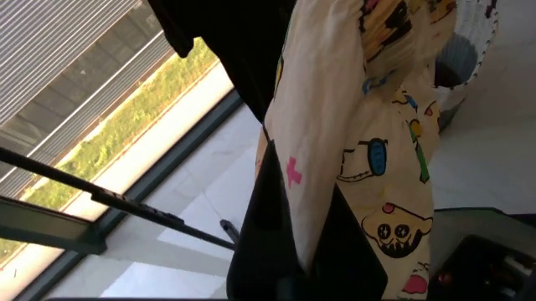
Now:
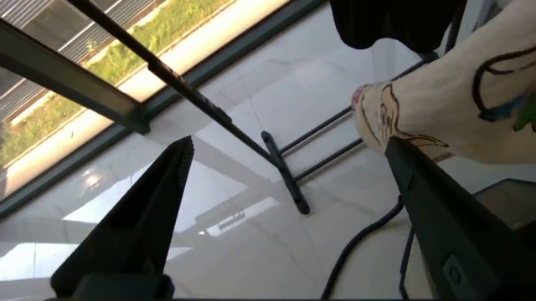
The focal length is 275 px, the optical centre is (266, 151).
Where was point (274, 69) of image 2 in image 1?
[220, 160]
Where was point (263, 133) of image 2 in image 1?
[222, 222]
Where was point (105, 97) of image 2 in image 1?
[52, 226]
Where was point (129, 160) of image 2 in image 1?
[86, 286]
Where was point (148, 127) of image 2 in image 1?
[104, 245]
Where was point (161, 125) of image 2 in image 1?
[118, 239]
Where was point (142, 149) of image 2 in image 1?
[100, 270]
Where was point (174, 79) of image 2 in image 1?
[119, 201]
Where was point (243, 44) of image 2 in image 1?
[187, 144]
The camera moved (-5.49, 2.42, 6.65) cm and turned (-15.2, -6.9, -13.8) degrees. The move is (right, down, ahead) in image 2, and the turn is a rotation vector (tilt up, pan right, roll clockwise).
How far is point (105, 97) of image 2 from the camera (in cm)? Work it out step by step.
Same point in image 1: (52, 226)
Lens distortion: small
Without the rotation = (52, 226) rotated by (15.2, 6.9, 13.8) degrees = (101, 105)
Disparity in y = 105 - 97 = 8 px, too small to triangulate
Estimated depth ≈ 103.2 cm
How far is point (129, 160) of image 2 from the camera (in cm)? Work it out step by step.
Same point in image 1: (86, 286)
Lens distortion: small
Without the rotation = (86, 286) rotated by (15.2, 6.9, 13.8) degrees = (125, 163)
Disparity in x = 125 - 129 = -4 px, too small to triangulate
Estimated depth ≈ 119.5 cm
